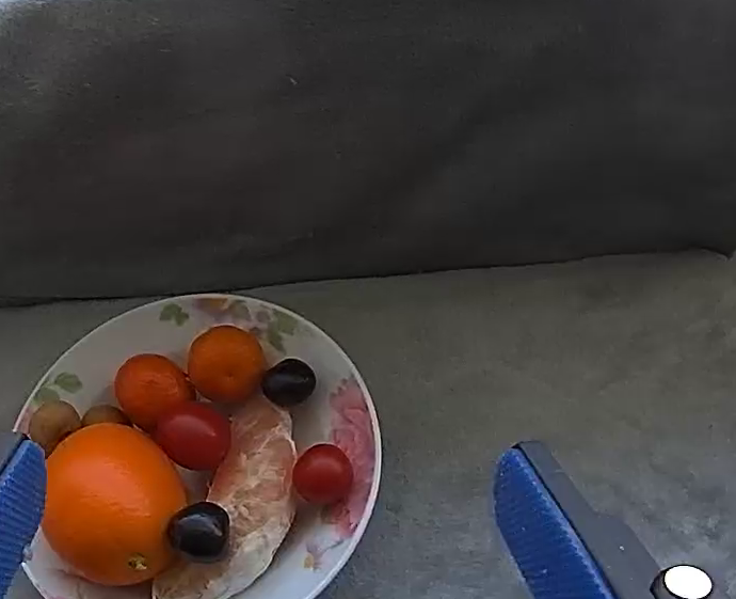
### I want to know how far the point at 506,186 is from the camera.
about 12.7 inches

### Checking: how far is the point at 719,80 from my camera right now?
about 10.4 inches

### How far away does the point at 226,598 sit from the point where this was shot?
about 9.8 inches

